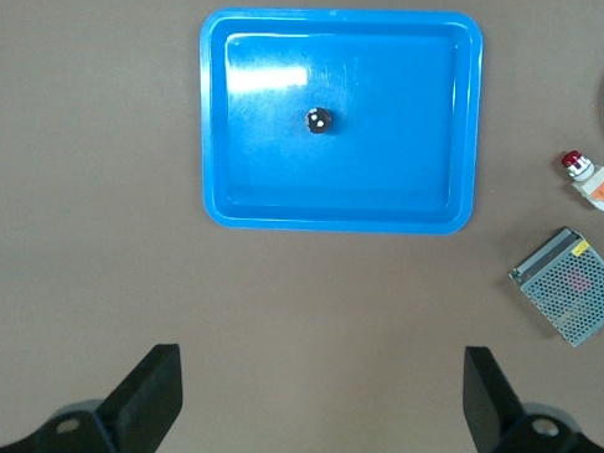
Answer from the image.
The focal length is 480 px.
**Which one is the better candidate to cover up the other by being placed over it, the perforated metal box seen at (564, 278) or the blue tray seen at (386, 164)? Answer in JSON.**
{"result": "the blue tray"}

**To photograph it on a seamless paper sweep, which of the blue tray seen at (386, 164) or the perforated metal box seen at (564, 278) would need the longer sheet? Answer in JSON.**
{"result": "the blue tray"}

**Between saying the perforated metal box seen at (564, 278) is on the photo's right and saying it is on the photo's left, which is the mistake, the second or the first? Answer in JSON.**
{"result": "the second"}

